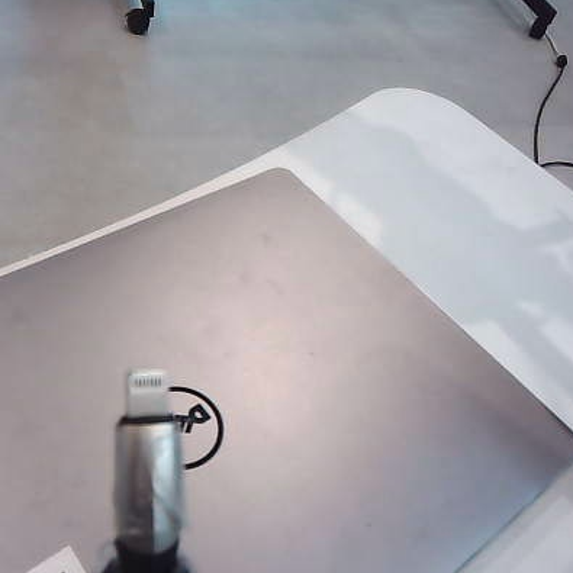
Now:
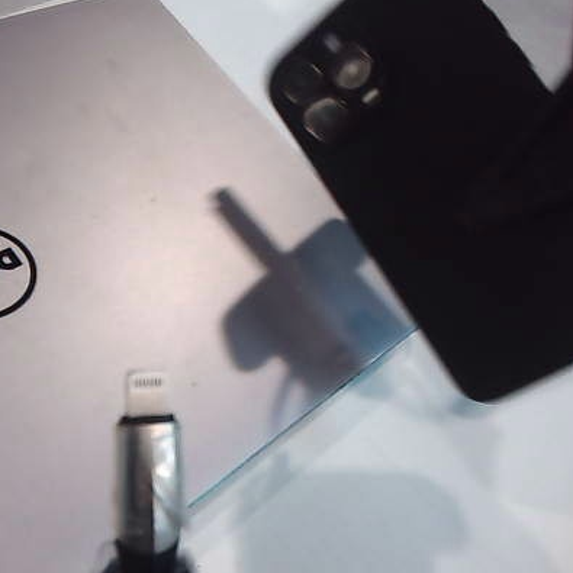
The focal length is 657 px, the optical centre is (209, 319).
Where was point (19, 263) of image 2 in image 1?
[208, 417]
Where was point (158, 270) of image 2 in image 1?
[324, 417]
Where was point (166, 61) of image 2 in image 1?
[308, 230]
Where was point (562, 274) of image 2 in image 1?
out of view
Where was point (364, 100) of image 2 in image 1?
moved
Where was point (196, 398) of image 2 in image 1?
[373, 537]
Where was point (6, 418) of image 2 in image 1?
[212, 558]
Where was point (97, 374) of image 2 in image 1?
[284, 516]
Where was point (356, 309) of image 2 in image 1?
[510, 446]
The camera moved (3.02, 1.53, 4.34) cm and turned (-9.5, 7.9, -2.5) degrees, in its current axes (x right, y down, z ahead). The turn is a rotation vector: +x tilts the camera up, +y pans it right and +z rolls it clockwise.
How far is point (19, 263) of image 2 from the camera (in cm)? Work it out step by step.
Match in image 1: (208, 417)
Lens distortion: small
With the camera's turn undone = (208, 417) rotated by (9.5, -7.9, 2.5) degrees = (115, 306)
Parallax in x = 115 - 19 = 96 px
Pixels from centre = 115 - 209 = -94 px
Depth = (focal length * move right - pixels from centre * move ahead) / parallax = (657 * 3.02 - (-94) * 4.34) / 96 = (1984.14 - (-407.96)) / 96 = 2392.1 / 96 = 24.9 cm
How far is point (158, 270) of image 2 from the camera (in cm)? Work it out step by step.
Match in image 1: (324, 417)
Lens distortion: small
With the camera's turn undone = (324, 417) rotated by (9.5, -7.9, 2.5) degrees = (229, 309)
Parallax in x = 229 - 158 = 71 px
Pixels from centre = 229 - 209 = 20 px
Depth = (focal length * move right - pixels from centre * move ahead) / parallax = (657 * 3.02 - 20 * 4.34) / 71 = (1984.14 - 86.8) / 71 = 1897.34 / 71 = 26.7 cm
